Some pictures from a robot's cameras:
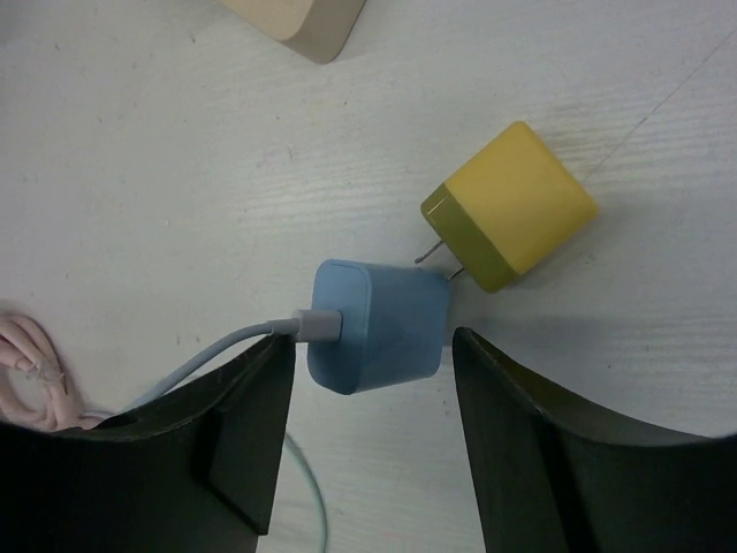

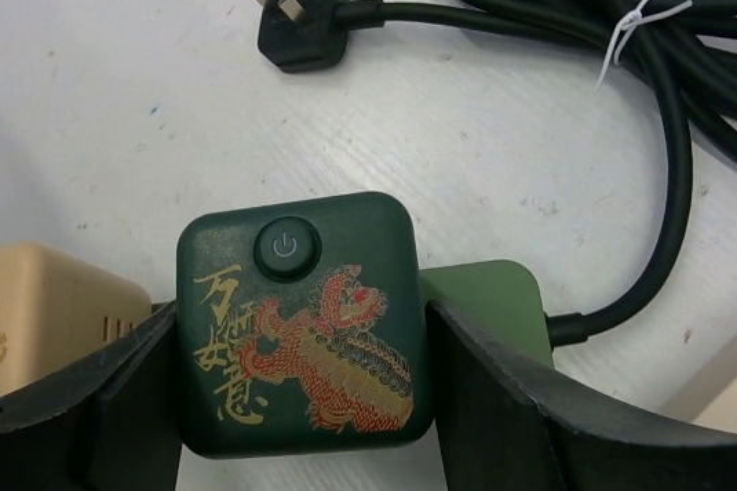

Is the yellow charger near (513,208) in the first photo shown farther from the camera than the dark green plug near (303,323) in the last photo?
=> Yes
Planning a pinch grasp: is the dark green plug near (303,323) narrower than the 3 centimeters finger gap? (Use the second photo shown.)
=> No
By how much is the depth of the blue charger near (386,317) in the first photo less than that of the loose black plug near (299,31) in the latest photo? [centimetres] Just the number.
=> 8.7
